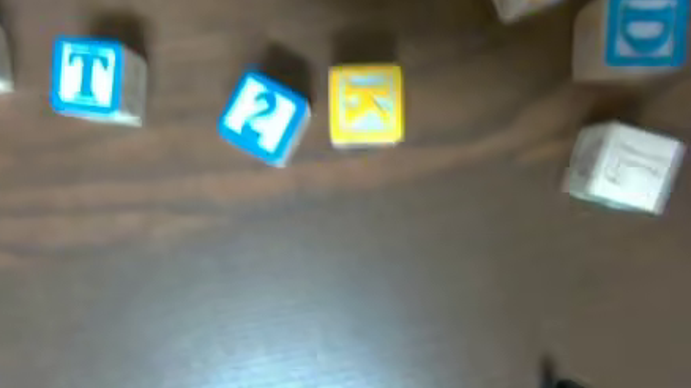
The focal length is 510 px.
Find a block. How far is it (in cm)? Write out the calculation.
Location: (265, 115)
Edge pixels: (231, 100), (300, 138)
Size in the image = √((300 - 231)² + (138 - 100)²) = 79 px
Actual size ≈ 3.4 cm
Distance = focal length · actual size / size in the image = 510 · 3.4 / 79 = 21.9 cm
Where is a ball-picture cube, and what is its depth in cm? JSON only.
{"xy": [630, 37], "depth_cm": 21.0}
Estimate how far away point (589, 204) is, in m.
0.249
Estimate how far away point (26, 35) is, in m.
0.249
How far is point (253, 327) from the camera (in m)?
0.264
